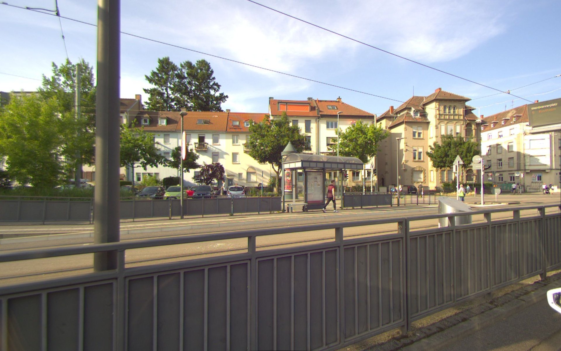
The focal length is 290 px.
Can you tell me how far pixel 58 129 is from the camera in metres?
20.7

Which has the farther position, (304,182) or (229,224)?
(304,182)

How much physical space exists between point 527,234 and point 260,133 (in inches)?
1382

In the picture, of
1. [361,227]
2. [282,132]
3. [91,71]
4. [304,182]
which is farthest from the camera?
[282,132]

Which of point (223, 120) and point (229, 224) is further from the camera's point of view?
point (223, 120)

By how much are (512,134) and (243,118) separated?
59010 millimetres

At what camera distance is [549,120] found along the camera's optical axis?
7.56 metres

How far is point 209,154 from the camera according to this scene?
157 ft

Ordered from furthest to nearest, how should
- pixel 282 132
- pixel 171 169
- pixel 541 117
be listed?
pixel 171 169
pixel 282 132
pixel 541 117

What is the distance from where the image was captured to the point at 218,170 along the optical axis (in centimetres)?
4202

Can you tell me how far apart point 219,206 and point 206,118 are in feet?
141

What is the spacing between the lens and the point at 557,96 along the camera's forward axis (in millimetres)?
7404

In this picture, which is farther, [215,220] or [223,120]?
[223,120]

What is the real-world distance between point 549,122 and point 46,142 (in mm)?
26180

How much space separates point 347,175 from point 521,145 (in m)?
43.1

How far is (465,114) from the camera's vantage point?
166ft

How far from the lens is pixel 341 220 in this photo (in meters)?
12.1

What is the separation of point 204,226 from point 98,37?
9.53 m

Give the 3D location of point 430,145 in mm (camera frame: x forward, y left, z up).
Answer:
(44968, -23092, 4783)

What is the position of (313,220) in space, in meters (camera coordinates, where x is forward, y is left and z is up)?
(11.86, -1.25, -1.72)

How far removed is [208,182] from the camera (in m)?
47.7

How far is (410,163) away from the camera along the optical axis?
5152 centimetres

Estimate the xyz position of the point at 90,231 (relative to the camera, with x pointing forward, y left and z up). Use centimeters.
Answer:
(872, 582, -157)
